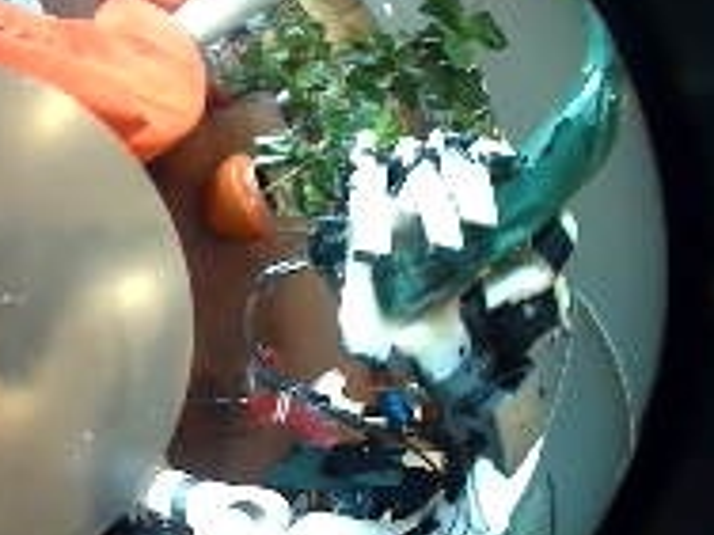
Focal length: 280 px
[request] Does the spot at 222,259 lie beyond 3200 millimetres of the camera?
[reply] no
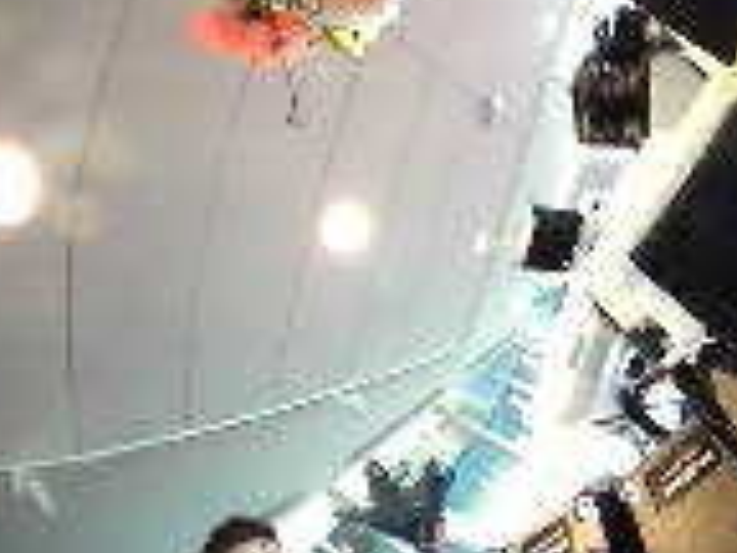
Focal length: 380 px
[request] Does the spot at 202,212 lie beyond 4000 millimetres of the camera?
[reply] no
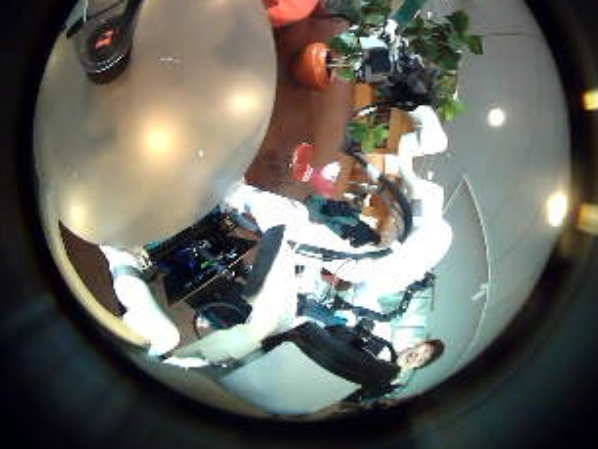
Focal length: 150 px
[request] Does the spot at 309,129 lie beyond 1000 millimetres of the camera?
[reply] yes
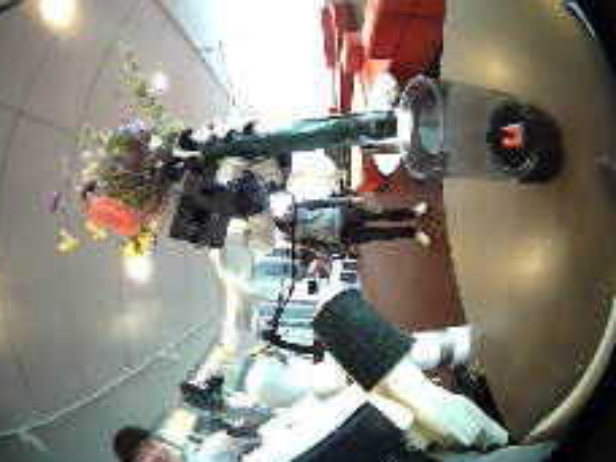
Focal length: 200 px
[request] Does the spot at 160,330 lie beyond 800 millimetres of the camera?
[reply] yes
